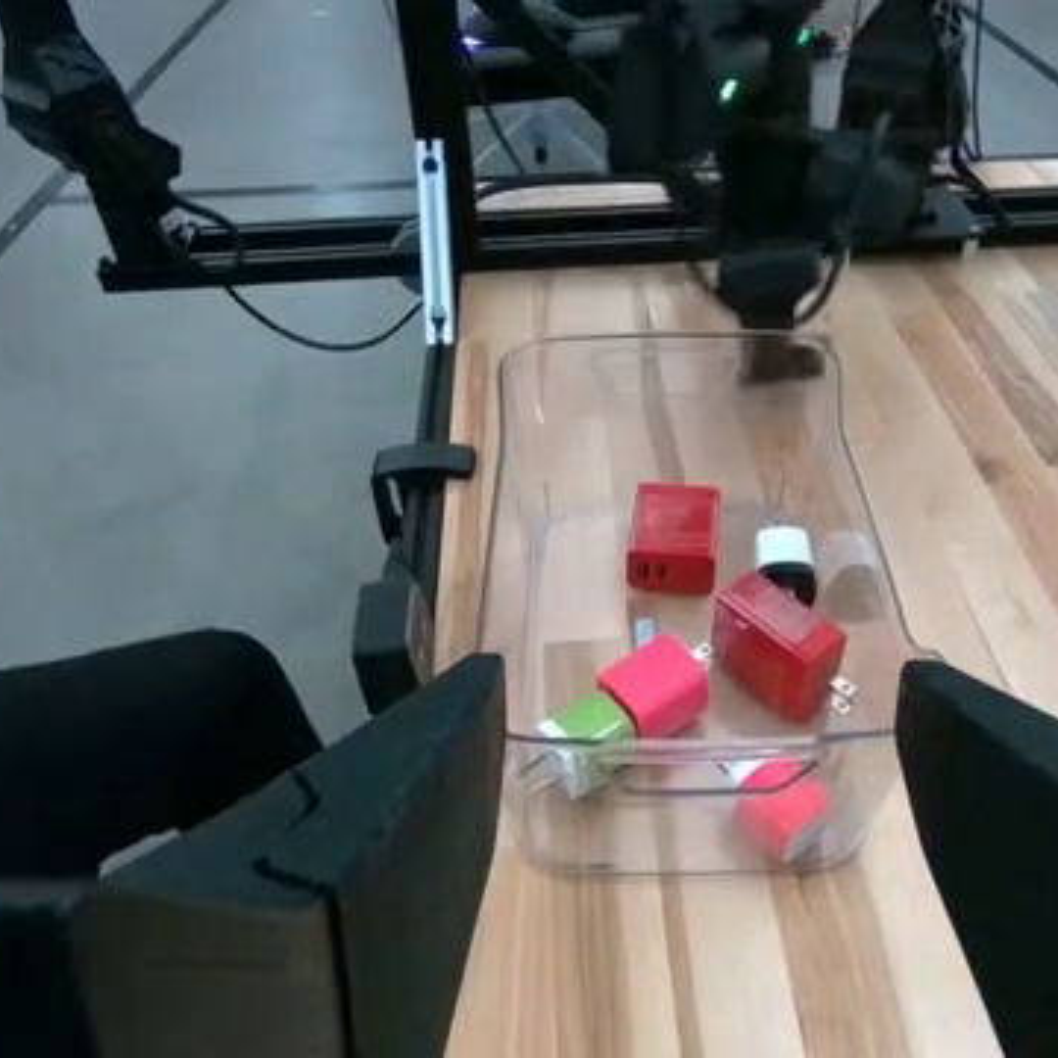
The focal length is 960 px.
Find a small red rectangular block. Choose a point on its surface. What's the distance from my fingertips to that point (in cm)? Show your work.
Where the fingertips would meet: at (707, 699), depth ≈ 10.9 cm
Small red rectangular block: at (780, 645), depth ≈ 41.5 cm
Forward = object depth - fingertip depth = 41.5 - 10.9 = 30.6 cm
Right of the fingertips ≈ 6.1 cm
Down from the fingertips ≈ 2.8 cm
Distance = √(forward² + right² + down²) = √(30.6² + 6.1² + 2.8²) = 31.3 cm
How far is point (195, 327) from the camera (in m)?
2.43
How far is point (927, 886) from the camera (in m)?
0.38
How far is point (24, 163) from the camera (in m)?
3.26
